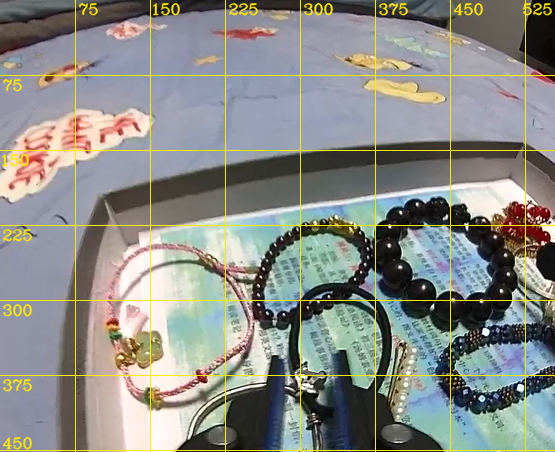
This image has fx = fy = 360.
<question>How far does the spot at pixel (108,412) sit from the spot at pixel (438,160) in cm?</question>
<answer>Estimated: 22.8cm.</answer>
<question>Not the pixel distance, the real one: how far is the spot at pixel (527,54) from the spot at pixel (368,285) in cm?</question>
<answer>I'd say 180.7cm.</answer>
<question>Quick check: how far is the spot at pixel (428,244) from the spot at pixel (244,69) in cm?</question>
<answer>Somewhere around 34.6cm.</answer>
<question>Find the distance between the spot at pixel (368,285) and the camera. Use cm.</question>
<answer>Somewhere near 16.4cm.</answer>
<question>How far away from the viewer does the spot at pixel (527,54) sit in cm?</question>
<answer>127.9cm from the camera.</answer>
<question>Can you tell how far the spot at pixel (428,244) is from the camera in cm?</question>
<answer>It's 18.5cm away.</answer>
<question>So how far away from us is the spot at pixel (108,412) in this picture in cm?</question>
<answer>10.8cm from the camera.</answer>
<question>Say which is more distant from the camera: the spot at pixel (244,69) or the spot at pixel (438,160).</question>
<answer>The spot at pixel (244,69) is the more distant one.</answer>
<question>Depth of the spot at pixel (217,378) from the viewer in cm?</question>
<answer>Depth: 12.8cm.</answer>
